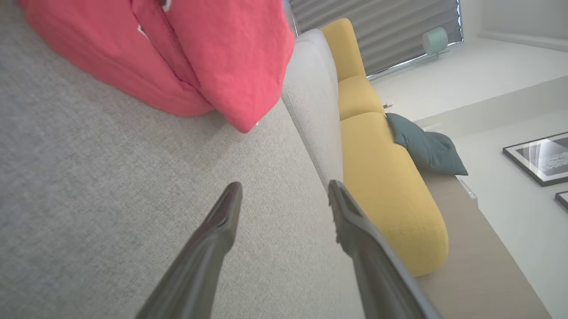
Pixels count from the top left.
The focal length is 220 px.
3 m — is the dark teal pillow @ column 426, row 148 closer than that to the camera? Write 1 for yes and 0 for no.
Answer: 1
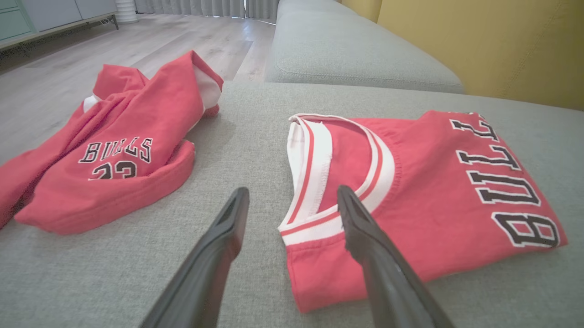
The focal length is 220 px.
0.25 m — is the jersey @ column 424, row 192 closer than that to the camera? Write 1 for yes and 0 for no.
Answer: 1
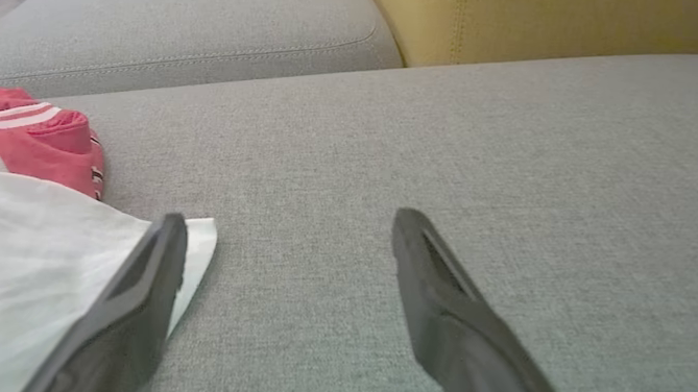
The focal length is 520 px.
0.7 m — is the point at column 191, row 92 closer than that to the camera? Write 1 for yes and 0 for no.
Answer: 1
